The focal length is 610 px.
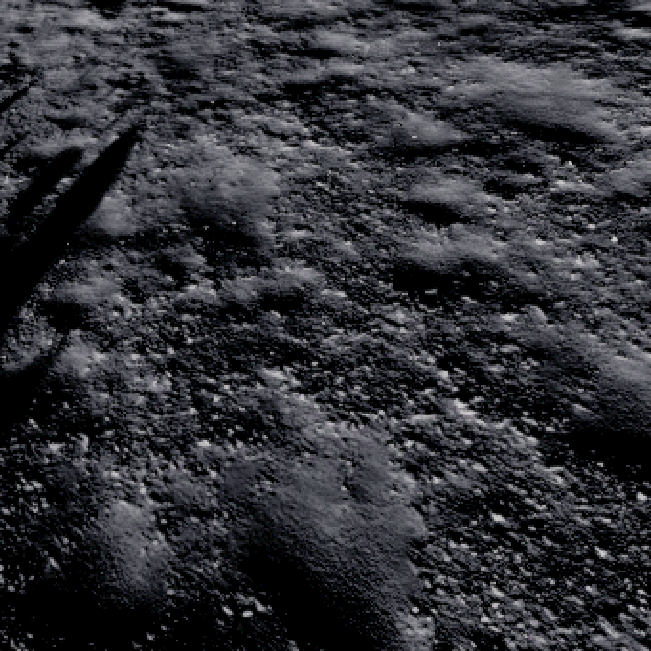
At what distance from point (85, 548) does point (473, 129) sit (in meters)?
6.20

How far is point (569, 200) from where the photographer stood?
6.70 metres

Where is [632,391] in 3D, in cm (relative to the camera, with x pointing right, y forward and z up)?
(232, 524, -45)

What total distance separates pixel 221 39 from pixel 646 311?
26.1 ft

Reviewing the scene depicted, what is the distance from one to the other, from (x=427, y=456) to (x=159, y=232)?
390cm

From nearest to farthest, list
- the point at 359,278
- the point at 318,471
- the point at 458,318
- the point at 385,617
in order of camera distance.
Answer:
the point at 385,617 → the point at 318,471 → the point at 458,318 → the point at 359,278

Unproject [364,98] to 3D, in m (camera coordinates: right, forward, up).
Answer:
(0.54, 8.31, 3.19)

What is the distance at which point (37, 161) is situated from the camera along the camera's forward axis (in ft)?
26.7

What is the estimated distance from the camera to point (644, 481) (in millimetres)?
4795

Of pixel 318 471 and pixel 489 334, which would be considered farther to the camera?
pixel 489 334

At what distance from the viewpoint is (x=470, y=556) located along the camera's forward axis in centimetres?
454

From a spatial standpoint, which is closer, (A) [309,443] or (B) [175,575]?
(B) [175,575]

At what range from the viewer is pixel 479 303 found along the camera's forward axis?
5928 mm

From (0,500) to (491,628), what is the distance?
3.70 m

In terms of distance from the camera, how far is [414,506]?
188 inches

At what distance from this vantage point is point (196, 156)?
25.8ft

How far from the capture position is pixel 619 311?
5.75 metres

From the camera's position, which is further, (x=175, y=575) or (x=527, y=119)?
(x=527, y=119)

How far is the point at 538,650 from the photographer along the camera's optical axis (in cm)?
419

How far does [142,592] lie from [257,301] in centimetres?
274

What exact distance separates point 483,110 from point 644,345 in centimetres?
375

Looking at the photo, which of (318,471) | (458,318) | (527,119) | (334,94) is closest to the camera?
(318,471)

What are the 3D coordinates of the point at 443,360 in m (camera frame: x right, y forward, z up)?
(0.97, 5.55, -0.26)
